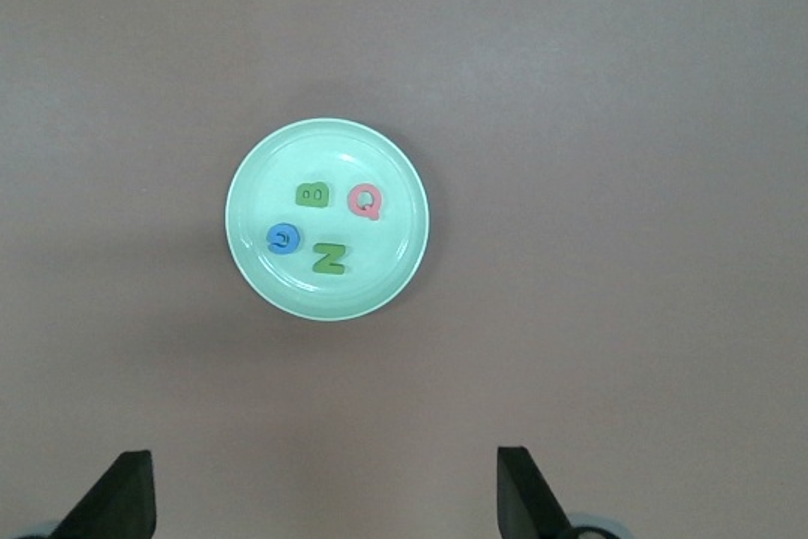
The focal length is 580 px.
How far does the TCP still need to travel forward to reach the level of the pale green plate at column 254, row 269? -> About 421 millimetres, forward only.
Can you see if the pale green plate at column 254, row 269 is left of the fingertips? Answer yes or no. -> yes
